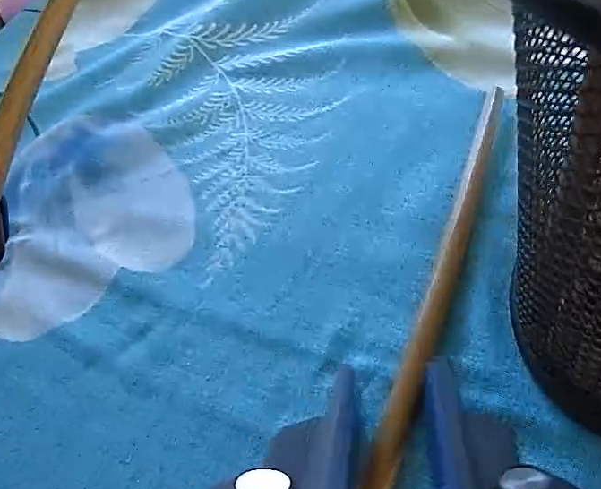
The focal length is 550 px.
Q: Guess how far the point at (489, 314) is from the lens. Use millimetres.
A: 132 mm.
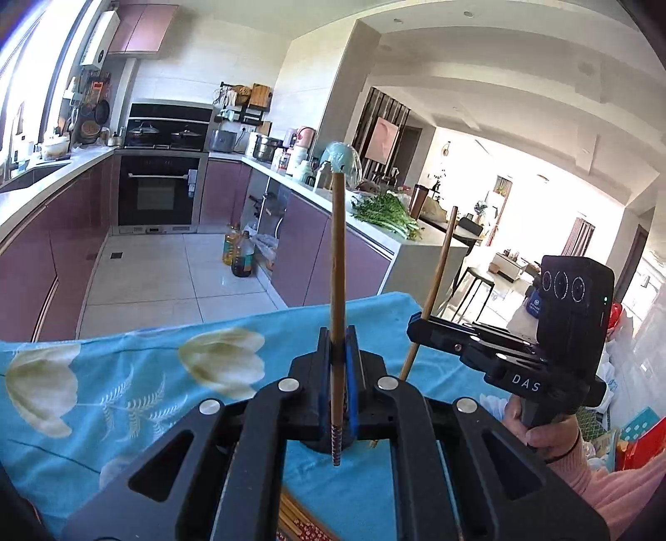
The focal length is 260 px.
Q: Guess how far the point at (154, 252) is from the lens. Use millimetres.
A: 1697 mm.
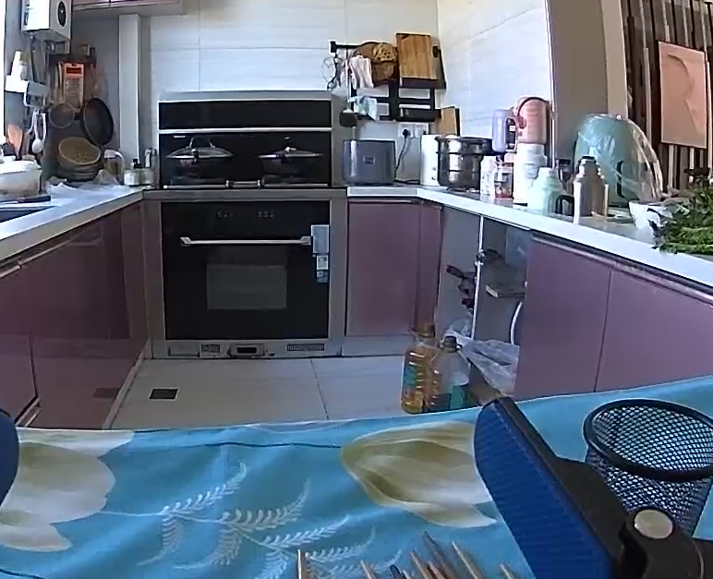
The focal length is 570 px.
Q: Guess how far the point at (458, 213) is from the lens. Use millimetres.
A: 2151 mm.
